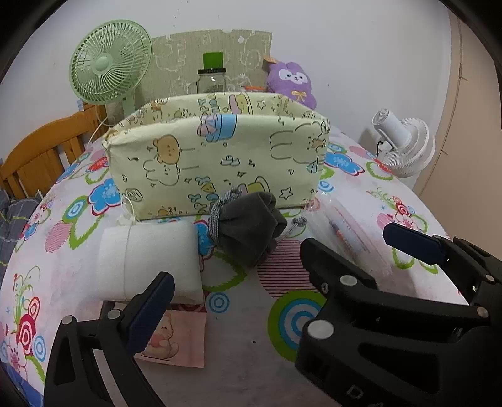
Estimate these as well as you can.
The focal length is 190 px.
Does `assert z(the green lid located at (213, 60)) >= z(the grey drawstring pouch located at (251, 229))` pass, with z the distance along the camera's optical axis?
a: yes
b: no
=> a: yes
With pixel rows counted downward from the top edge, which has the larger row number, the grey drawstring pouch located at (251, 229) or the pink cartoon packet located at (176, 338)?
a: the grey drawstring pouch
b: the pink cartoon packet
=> b: the pink cartoon packet
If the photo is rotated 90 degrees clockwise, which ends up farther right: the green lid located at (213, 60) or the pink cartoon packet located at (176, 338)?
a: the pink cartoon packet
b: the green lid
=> b: the green lid
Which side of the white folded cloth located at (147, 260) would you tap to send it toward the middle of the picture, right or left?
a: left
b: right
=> a: left
